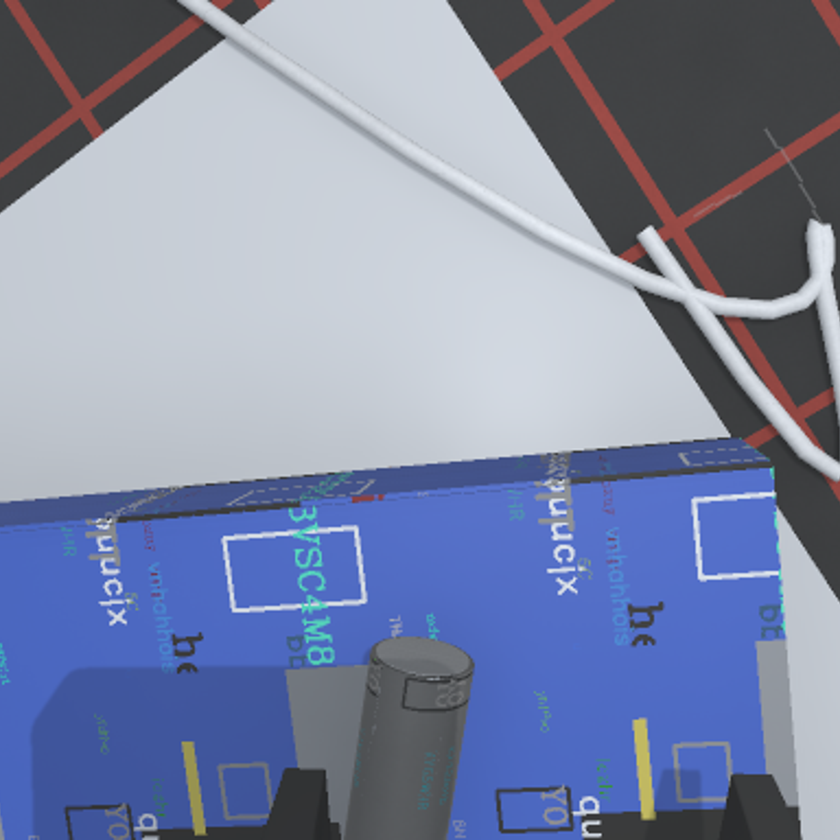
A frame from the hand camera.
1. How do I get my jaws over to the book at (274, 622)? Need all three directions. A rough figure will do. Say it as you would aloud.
forty-six millimetres to the left, nine millimetres up and thirty-six millimetres forward
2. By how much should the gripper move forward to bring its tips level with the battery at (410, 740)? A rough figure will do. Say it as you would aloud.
eleven millimetres
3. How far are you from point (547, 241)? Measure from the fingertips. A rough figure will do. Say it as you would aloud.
one hundred ten millimetres
